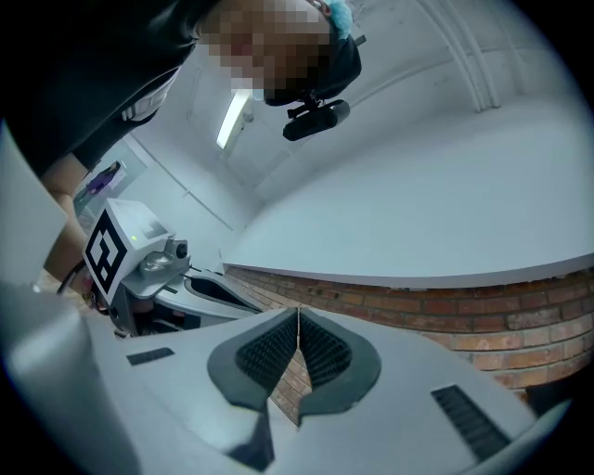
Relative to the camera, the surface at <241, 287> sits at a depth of 60.1 inches.
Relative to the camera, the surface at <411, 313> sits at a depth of 15.0 inches.
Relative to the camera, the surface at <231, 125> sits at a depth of 63.1 inches.
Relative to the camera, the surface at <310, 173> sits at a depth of 83.1 inches.
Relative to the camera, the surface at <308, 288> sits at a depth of 32.4 inches.
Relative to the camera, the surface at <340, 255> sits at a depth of 25.2 inches.
